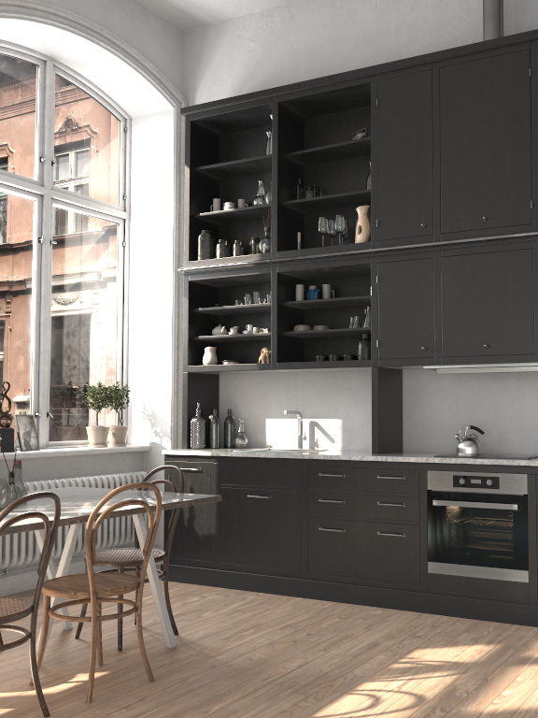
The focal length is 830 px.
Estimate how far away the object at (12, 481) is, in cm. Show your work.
Endpoints: (2, 449), (11, 501)
Real size ≈ 25.5 cm
Size in the image = √((11 - 2)² + (501 - 449)²) = 53 px
Distance = focal length · real size / size in the image = 830 · 25.5 / 53 = 399.3 cm
